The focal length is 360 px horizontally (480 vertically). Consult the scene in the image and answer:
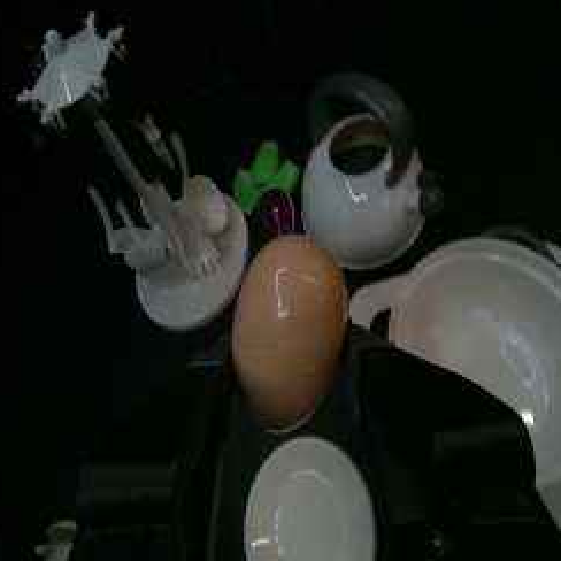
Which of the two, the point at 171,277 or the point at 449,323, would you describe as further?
the point at 171,277

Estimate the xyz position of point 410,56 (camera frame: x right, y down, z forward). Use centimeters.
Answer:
(14.8, -19.2, 41.2)

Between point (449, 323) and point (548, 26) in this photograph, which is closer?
point (449, 323)

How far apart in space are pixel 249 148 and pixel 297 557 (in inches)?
12.36

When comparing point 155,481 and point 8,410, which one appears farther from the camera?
point 8,410

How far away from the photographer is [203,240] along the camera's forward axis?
35.1 centimetres

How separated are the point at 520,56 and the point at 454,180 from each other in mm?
142

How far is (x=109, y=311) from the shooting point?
0.399 m

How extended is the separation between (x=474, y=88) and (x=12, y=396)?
55.0 cm

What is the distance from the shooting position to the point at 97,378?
1.207 ft

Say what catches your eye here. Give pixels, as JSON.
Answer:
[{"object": "kettle", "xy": [364, 175]}]

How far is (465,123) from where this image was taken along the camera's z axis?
1.177 feet

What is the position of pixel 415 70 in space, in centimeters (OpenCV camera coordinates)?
(15.0, -17.7, 40.3)

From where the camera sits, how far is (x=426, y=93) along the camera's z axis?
15.19 inches

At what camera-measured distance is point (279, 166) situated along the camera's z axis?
39.4 centimetres

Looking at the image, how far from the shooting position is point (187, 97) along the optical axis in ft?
1.590

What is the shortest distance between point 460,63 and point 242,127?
24.9cm

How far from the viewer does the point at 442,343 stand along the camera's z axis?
0.253 m
